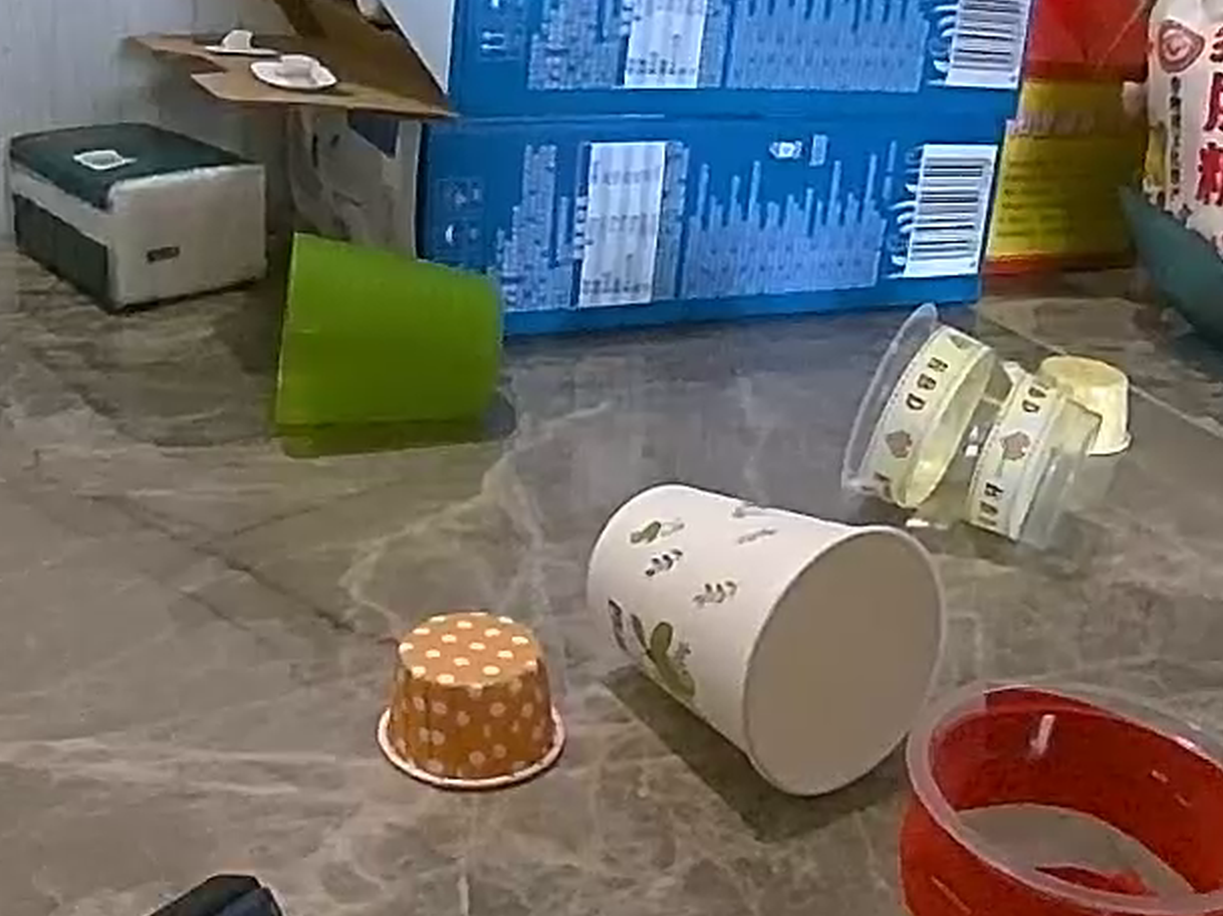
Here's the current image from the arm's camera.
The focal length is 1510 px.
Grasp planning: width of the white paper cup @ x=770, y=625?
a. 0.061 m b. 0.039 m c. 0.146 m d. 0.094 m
a
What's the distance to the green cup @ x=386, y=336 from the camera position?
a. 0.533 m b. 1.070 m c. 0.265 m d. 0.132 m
a
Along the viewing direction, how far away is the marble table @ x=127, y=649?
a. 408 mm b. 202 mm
a
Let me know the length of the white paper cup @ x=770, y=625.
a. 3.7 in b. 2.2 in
a
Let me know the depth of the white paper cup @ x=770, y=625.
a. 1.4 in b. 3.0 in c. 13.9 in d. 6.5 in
c
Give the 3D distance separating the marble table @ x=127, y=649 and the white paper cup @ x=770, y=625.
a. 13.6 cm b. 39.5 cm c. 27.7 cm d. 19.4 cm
d
